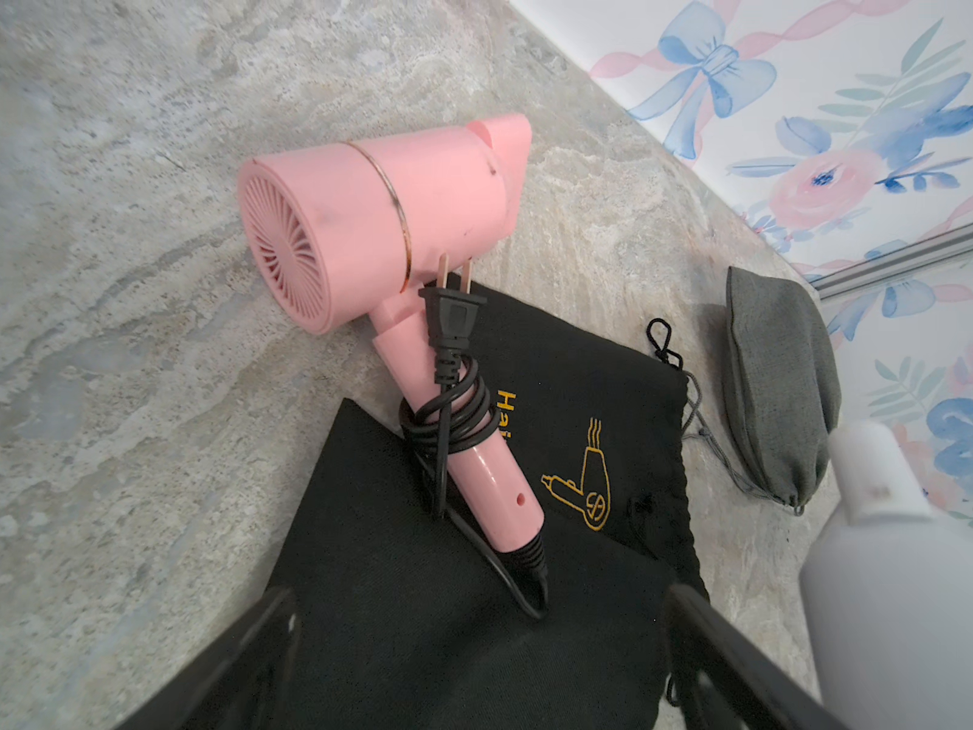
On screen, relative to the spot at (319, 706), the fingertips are higher.
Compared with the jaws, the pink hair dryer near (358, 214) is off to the left.
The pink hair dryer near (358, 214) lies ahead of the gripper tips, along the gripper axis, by 9.8 cm.
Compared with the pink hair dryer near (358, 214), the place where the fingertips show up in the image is lower.
